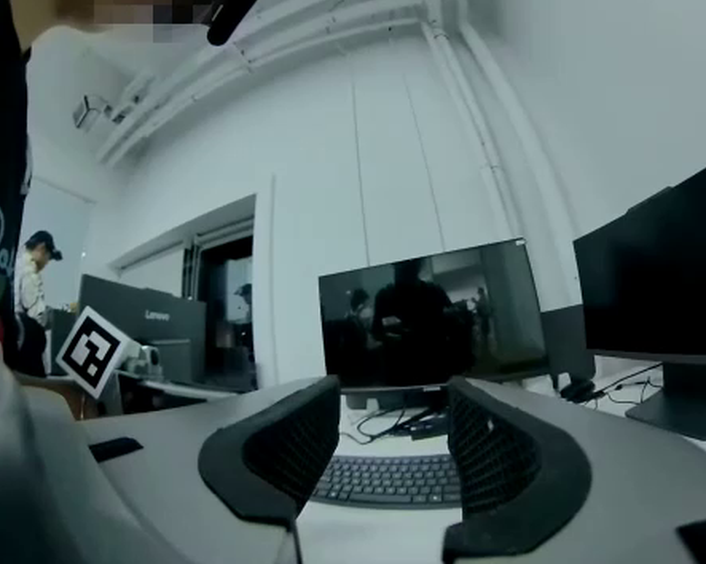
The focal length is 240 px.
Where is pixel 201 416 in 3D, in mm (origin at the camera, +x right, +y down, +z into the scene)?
(-51, 45, 70)

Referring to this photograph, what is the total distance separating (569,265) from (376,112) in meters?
1.10

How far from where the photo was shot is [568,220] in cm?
60.8

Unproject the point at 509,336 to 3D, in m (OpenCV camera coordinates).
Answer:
(0.386, 0.146, 0.524)

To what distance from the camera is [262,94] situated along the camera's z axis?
4.564 ft

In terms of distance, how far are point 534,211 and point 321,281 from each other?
2.664 ft

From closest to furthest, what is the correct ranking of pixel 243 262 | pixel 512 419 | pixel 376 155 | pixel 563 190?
1. pixel 512 419
2. pixel 563 190
3. pixel 376 155
4. pixel 243 262

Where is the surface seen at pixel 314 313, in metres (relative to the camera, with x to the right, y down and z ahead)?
(-0.158, 0.129, 0.998)

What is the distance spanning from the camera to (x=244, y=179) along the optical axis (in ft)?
4.18

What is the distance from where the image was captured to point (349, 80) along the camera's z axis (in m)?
1.14

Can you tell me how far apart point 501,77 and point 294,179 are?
112.8 centimetres

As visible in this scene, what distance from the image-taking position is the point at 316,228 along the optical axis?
3.454ft

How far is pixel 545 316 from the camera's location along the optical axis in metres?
0.57

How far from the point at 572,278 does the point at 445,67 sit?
111.5 cm

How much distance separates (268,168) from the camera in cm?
122.1

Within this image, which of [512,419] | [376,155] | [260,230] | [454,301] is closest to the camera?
[512,419]

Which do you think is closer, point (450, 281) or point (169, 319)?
point (450, 281)

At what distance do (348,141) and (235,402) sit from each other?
1226 mm

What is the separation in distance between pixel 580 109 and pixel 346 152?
3.460ft

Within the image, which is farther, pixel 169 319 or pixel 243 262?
pixel 243 262

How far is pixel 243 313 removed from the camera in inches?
55.36

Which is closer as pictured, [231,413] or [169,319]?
[231,413]

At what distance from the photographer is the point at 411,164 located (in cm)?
93.6
